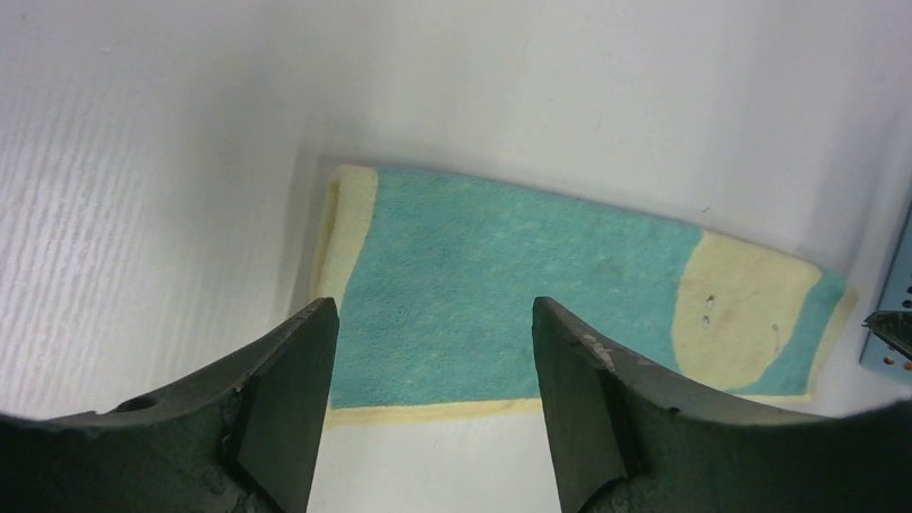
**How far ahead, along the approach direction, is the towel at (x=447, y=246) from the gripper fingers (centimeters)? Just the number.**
7.6

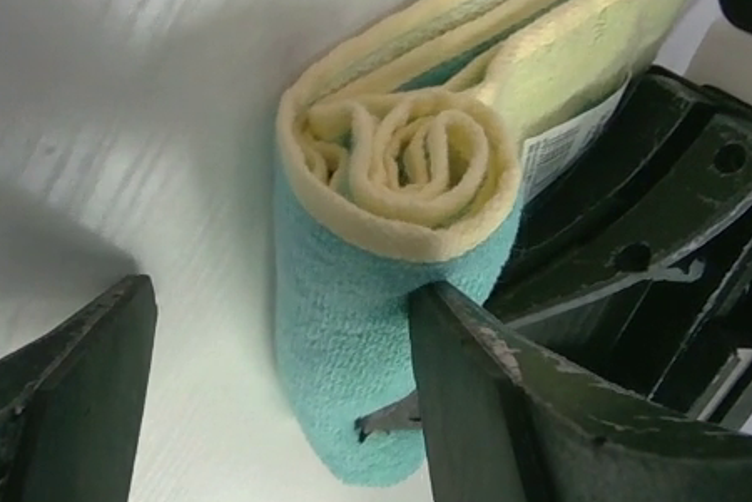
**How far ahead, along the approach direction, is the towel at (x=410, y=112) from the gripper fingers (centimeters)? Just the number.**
2.2

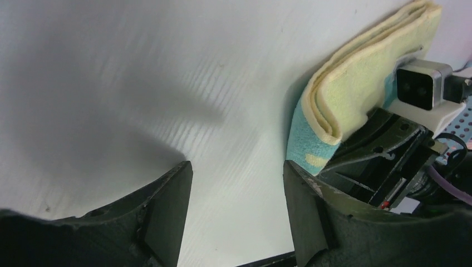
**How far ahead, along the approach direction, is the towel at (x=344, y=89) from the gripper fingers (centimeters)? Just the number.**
7.9

